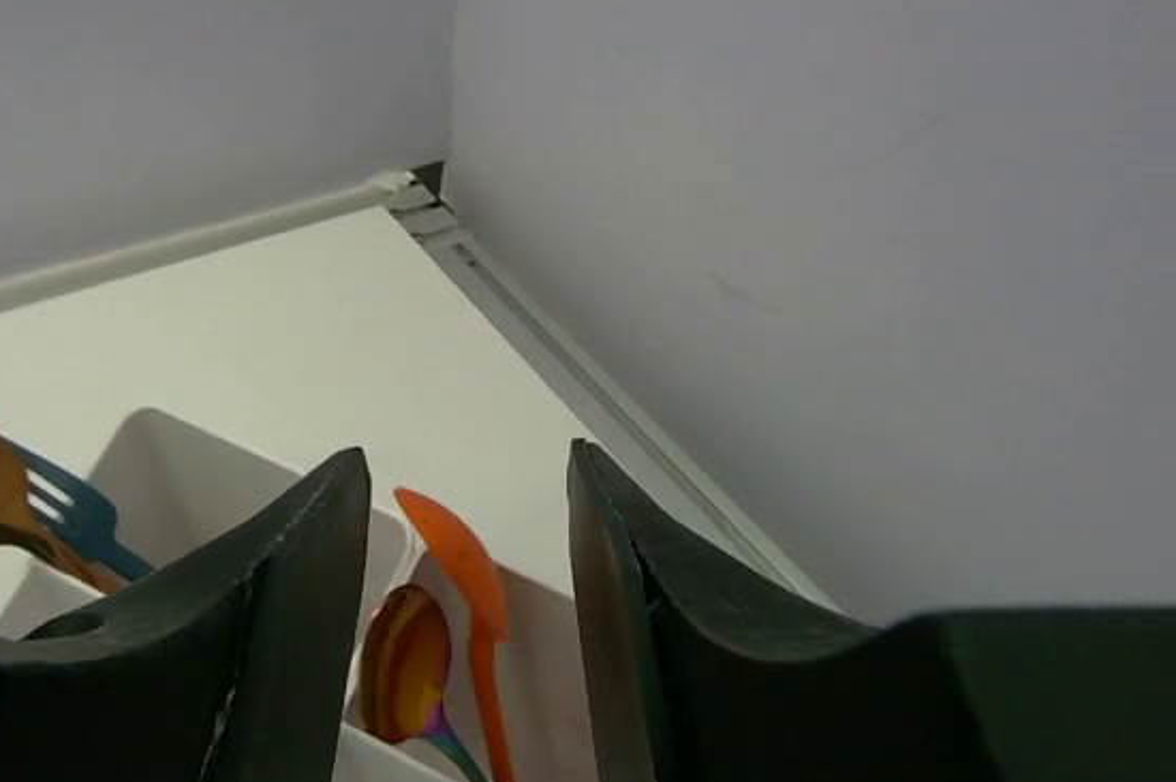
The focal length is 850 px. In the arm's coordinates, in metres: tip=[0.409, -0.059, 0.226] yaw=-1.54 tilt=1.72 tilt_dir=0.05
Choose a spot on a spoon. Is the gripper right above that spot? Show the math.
Spoon: pixel (403, 661)
Going straight down, the gripper lands at: (447, 716)
Error right in the picture ~ -0.012 m
Error up in the picture ~ 0.007 m
Picture right, in the arm's axes = (cos(yaw), sin(yaw)) = (cos(-1.54), sin(-1.54)) = (0.031, -1.000)
Picture up, in the arm's axes = (-sin(yaw), cos(yaw)) = (1.000, 0.031)
Move = error right * picture right + error up * picture up = -0.012 * (0.031, -1.000) + 0.007 * (1.000, 0.031) = (0.007, 0.012) m
Goal = tip + move = (0.409, -0.059) + (0.007, 0.012) = (0.416, -0.047) m
Distance to move = sqrt(0.007**2 + 0.012**2) = 0.014 m
Lined up (within 0.02 m)? 0.014 < 0.02, so yes
